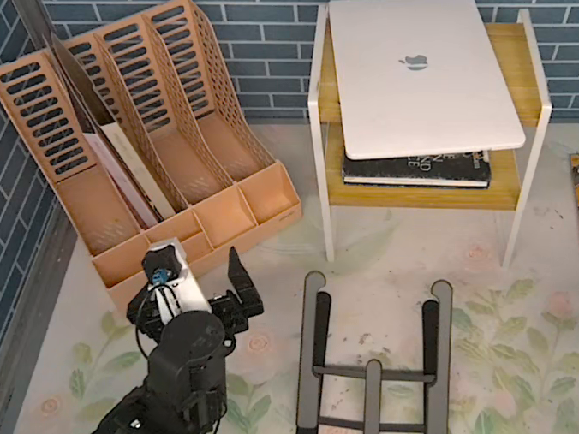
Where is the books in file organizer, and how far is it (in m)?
(147, 208), 0.940 m
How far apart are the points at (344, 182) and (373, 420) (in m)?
0.33
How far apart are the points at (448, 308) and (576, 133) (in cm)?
55.7
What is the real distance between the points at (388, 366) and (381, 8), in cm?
51.9
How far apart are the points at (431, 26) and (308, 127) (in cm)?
23.5
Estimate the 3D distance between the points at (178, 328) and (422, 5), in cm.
56.1
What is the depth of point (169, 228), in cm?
97.1
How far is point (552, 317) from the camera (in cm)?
96.9
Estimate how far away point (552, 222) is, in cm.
108.8
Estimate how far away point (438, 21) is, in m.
0.88
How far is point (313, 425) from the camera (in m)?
0.85
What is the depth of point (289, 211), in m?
1.05
